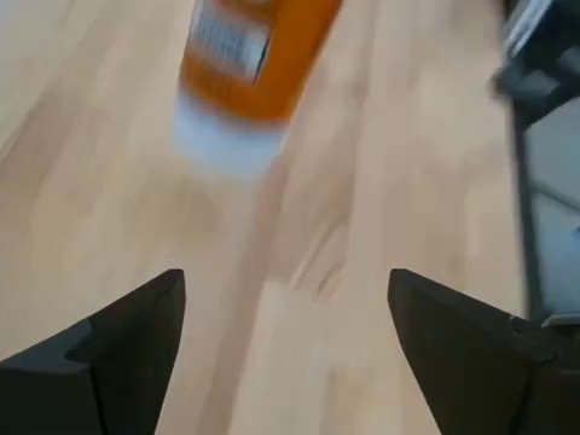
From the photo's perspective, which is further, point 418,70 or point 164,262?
point 418,70

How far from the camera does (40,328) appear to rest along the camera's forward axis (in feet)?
0.51

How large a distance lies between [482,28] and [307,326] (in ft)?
1.31

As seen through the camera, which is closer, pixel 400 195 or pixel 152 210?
pixel 152 210

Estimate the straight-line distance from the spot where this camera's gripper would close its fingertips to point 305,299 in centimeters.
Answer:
11.3

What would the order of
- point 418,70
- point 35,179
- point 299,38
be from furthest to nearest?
point 418,70 → point 35,179 → point 299,38

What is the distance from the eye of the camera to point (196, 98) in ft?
0.51

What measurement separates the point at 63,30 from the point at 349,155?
19.2cm

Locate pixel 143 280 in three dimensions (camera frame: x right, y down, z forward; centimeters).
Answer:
(-7.1, 3.1, 18.2)

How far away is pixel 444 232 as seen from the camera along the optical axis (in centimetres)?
29.0

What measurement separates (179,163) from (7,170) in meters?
0.08

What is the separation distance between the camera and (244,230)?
0.22 m

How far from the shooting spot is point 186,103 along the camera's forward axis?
158 mm

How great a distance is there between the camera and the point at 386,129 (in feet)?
1.00

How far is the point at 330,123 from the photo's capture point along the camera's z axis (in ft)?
0.92

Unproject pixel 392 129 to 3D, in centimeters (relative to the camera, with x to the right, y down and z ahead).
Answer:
(7.7, -6.7, 30.8)

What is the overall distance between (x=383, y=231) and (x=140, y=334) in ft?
0.70

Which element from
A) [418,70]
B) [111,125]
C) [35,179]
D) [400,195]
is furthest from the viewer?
[418,70]

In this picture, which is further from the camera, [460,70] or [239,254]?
[460,70]

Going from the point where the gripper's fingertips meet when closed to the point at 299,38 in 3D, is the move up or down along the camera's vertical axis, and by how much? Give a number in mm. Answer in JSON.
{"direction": "up", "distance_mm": 82}

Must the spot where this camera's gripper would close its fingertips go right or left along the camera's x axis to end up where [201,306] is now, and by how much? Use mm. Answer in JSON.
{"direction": "left", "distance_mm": 44}

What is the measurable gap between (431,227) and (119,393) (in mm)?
259

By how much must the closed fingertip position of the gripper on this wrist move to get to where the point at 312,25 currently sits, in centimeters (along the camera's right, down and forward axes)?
(0.7, -8.5, 2.4)

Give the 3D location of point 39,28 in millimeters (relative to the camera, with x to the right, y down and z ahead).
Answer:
(-139, -105, 204)

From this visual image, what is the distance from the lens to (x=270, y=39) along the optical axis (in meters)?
0.13

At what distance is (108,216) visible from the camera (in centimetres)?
18.5

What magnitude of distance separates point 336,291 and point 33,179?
6.70 inches
